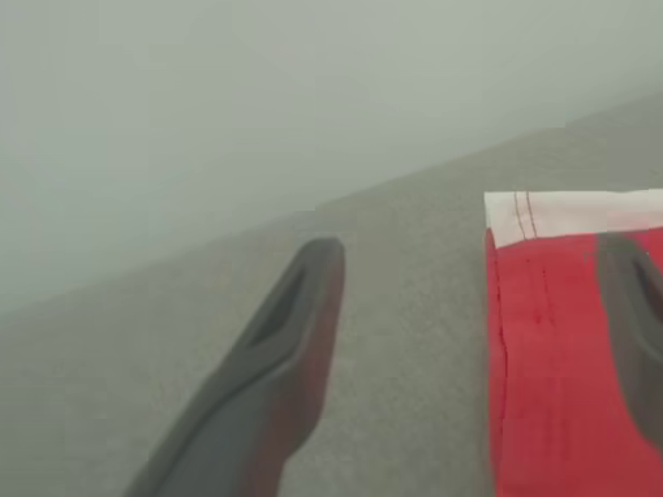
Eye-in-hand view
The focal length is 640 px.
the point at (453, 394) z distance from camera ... 22.1 centimetres.
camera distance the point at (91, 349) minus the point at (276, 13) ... -10.4 centimetres.
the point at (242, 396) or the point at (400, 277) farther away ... The point at (400, 277).
